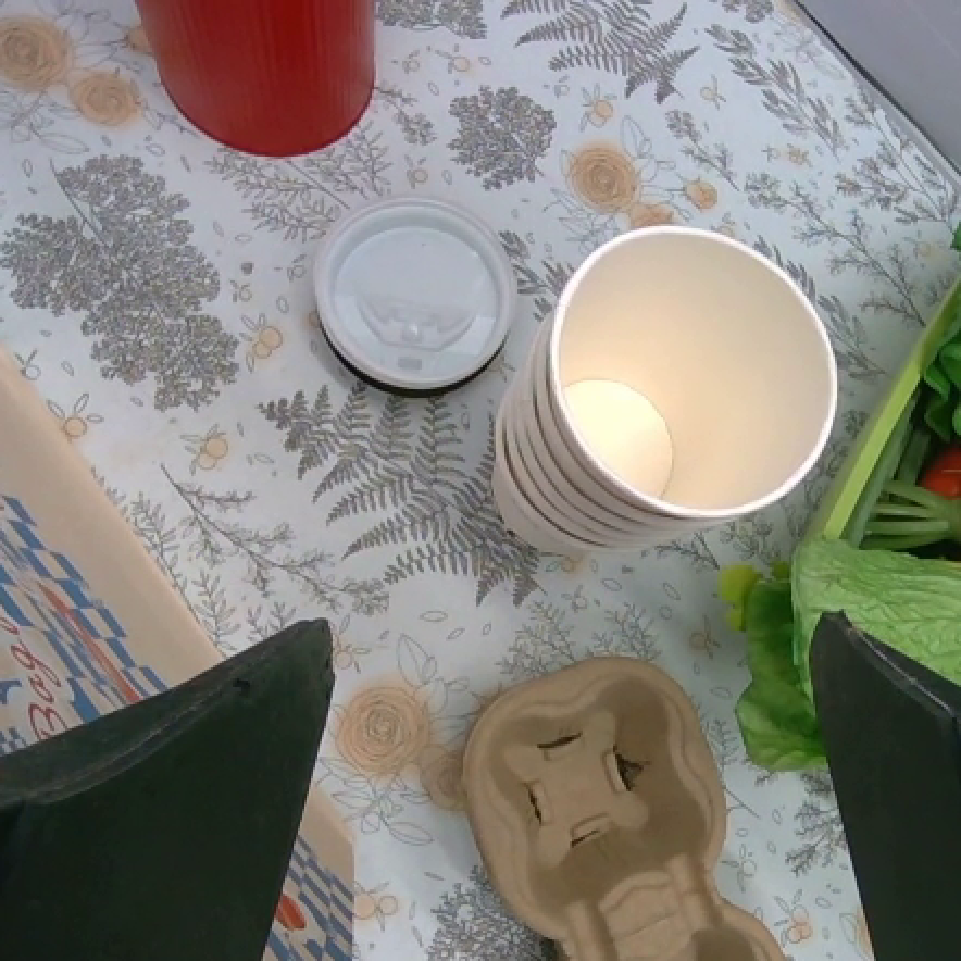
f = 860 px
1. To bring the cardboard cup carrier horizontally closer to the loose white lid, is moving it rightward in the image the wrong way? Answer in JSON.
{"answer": "yes"}
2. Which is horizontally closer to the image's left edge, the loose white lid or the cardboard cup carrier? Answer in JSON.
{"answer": "the loose white lid"}
